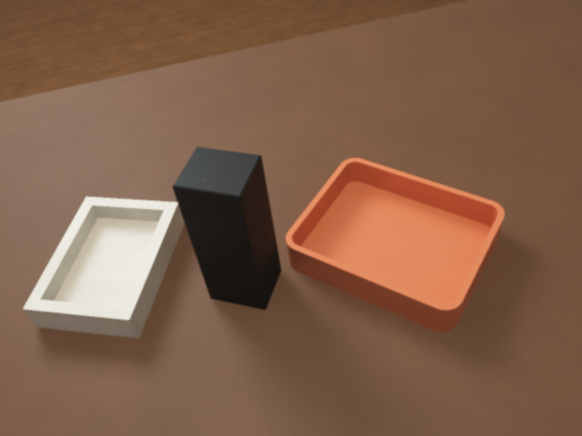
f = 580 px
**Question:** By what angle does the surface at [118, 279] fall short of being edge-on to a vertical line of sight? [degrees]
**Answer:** 90°

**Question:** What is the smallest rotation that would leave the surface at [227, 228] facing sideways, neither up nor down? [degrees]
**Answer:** 0°

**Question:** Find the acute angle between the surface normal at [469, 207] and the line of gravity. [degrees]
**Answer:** 90°

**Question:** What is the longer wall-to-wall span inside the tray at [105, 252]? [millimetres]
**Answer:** 88 millimeters

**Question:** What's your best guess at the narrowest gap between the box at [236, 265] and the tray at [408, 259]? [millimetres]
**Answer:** 7 millimeters

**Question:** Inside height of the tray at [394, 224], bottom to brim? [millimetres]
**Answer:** 21 millimeters

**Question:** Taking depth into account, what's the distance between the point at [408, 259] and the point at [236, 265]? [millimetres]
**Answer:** 124 millimeters

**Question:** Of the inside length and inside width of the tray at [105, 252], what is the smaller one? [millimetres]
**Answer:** 59 millimeters

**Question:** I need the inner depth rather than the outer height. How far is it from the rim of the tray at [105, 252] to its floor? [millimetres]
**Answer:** 14 millimeters

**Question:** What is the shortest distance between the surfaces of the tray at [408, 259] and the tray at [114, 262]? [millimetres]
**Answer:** 89 millimeters

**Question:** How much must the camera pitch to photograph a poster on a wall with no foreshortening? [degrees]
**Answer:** 47°

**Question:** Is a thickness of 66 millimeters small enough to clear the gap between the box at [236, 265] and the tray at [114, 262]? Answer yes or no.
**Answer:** no

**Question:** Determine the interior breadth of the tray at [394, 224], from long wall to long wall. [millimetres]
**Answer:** 93 millimeters

